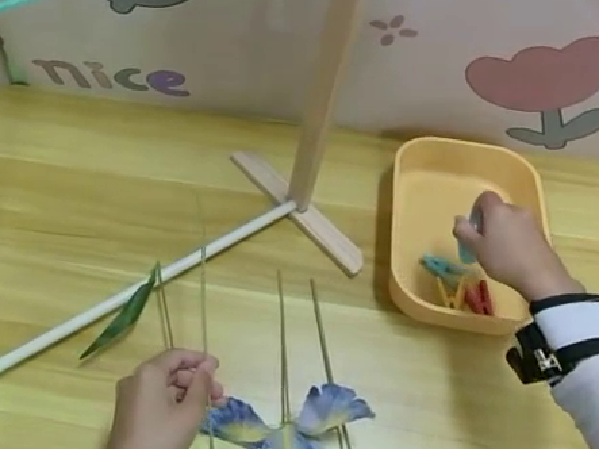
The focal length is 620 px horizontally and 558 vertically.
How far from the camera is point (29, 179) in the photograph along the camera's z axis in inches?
28.68

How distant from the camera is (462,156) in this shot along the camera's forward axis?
0.726 m

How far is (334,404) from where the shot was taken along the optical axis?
1.829 feet

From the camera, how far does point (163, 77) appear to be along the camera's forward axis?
29.44 inches

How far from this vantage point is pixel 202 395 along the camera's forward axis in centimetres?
48.4

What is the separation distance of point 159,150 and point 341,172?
235 mm

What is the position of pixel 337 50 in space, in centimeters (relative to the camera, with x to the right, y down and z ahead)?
(3.2, -15.8, 49.6)

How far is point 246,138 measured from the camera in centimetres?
80.7

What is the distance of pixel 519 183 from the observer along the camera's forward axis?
725mm

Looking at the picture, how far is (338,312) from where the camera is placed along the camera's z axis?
682 mm

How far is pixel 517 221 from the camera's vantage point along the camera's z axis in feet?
1.875

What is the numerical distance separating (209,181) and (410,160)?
0.242 metres

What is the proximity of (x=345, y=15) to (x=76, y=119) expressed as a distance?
470mm

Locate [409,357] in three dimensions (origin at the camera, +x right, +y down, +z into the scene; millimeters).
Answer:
(109, 146, 667)

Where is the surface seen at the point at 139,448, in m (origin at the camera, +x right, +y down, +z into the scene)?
(-0.108, 0.165, 0.436)
